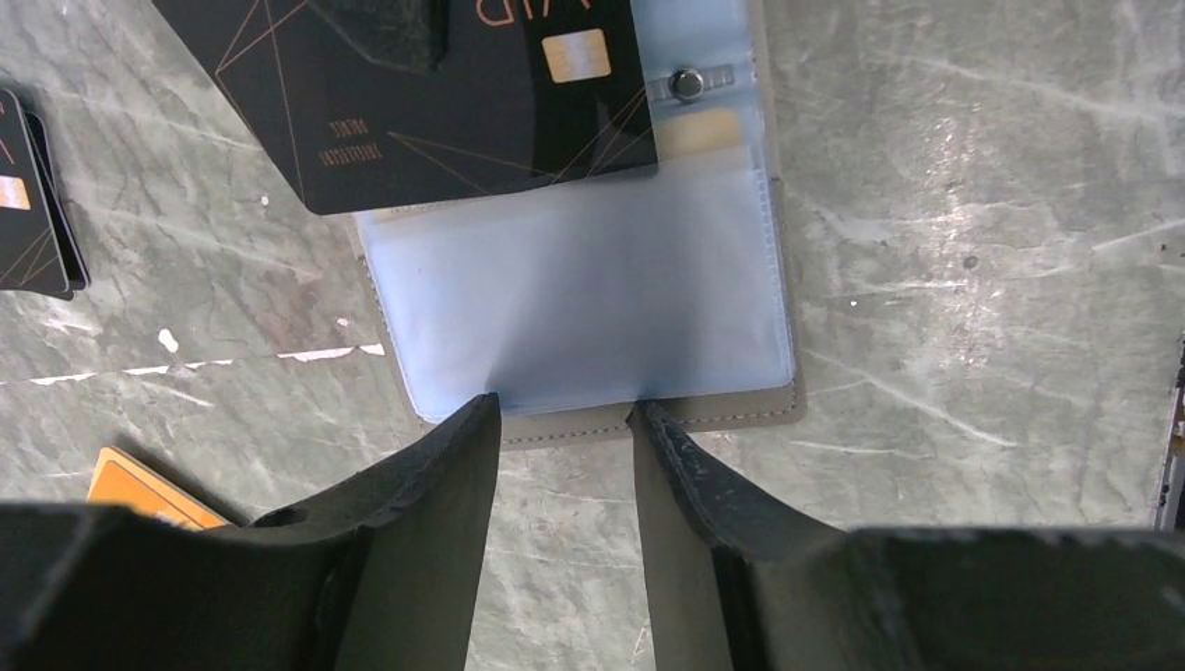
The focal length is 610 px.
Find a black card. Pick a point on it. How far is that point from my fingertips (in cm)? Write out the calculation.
Where the fingertips would meet: pixel (566, 410), depth ≈ 14.9 cm
Black card: pixel (520, 118), depth ≈ 11.4 cm
Forward = object depth − fingertip depth = 11.4 − 14.9 = -3.5 cm
Right of the fingertips ≈ -0.7 cm
Down from the fingertips ≈ -5.9 cm
Total distance = √(forward² + right² + down²) = √((-3.5)² + (-0.7)² + (-5.9)²) = 6.9 cm
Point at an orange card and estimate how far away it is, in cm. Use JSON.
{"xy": [125, 485], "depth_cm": 19.6}
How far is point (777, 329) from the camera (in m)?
0.137
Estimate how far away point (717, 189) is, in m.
0.126
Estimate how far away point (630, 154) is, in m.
0.118
